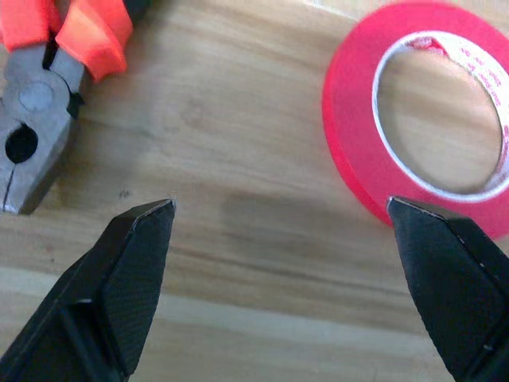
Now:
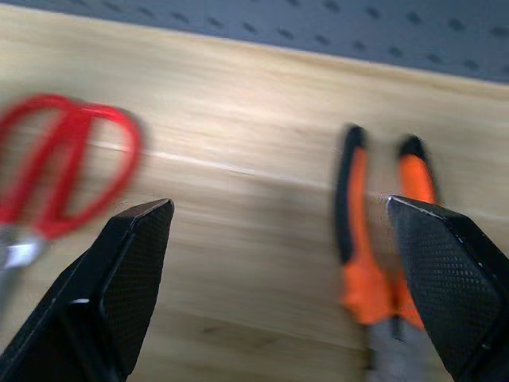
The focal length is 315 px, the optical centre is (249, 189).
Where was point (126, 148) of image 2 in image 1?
out of view
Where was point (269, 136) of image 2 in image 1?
out of view
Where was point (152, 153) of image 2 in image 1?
out of view
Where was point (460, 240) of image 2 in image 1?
on the gripper
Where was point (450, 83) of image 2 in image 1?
out of view
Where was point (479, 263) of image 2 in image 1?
on the gripper
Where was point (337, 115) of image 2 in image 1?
out of view
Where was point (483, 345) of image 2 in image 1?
on the gripper
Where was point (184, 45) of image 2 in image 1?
out of view
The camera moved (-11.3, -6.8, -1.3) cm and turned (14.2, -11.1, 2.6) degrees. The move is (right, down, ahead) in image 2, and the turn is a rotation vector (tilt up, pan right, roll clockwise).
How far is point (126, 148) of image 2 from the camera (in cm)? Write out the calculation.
Match in image 1: out of view, so can't triangulate
Depth by eye: about 18.6 cm
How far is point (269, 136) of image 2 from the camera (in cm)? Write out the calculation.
Match in image 1: out of view, so can't triangulate
Depth by eye: about 19.7 cm
